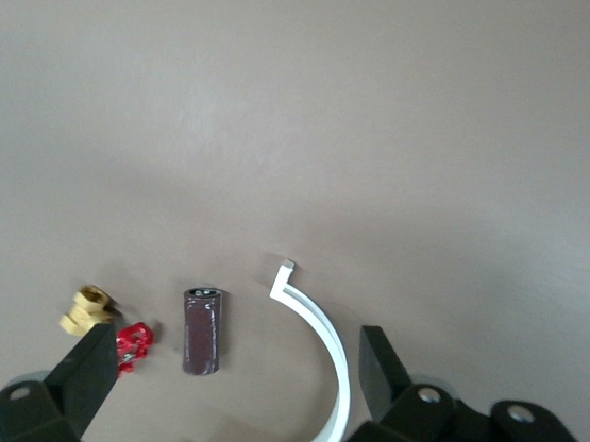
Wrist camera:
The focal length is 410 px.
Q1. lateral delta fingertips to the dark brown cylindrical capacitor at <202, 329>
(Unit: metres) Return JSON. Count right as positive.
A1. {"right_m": -0.036}

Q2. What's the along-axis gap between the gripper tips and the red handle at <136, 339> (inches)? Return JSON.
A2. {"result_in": 5.7}

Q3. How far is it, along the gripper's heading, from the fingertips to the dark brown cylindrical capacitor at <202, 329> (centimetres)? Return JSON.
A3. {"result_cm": 13.9}

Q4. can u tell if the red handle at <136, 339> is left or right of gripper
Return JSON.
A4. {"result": "left"}

